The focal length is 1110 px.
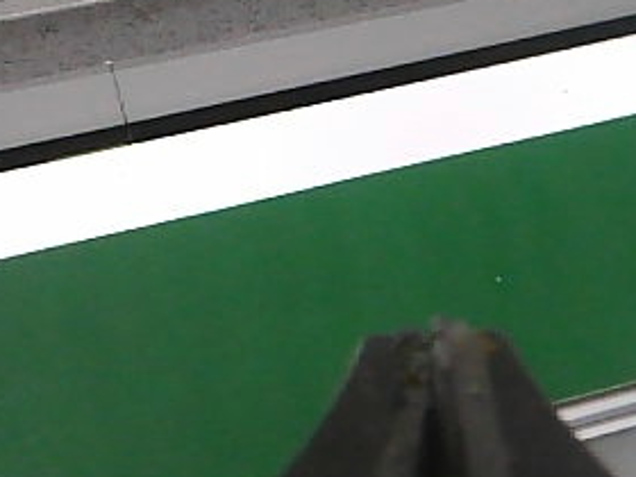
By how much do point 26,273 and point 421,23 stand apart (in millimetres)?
288

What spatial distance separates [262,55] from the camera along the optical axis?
645 mm

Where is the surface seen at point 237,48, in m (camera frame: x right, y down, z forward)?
(-0.046, -0.108, 0.637)

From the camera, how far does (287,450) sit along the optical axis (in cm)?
39.2

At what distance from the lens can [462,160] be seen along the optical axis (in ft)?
1.636

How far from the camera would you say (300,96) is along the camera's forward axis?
672 mm

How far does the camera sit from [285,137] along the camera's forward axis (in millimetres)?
643

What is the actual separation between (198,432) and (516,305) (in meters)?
0.127

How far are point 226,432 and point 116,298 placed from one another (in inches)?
3.47

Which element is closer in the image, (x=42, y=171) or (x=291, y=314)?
(x=291, y=314)

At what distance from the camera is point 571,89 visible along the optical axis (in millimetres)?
645

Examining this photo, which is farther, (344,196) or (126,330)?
(344,196)

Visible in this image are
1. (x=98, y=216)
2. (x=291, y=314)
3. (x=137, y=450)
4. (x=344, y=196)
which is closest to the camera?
(x=137, y=450)

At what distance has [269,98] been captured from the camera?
668 millimetres

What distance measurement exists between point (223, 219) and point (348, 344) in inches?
3.75

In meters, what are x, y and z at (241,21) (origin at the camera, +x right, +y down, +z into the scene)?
(-0.042, -0.121, 0.619)

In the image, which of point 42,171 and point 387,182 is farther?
point 42,171

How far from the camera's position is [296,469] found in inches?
3.58

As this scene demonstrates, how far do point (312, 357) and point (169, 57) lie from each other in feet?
0.877

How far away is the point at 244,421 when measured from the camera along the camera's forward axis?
1.324 ft

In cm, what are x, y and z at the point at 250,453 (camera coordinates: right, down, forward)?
(-2.2, 7.3, 39.3)

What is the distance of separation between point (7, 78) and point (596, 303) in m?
0.350

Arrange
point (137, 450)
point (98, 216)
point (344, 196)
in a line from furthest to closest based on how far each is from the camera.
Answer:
point (98, 216) > point (344, 196) > point (137, 450)
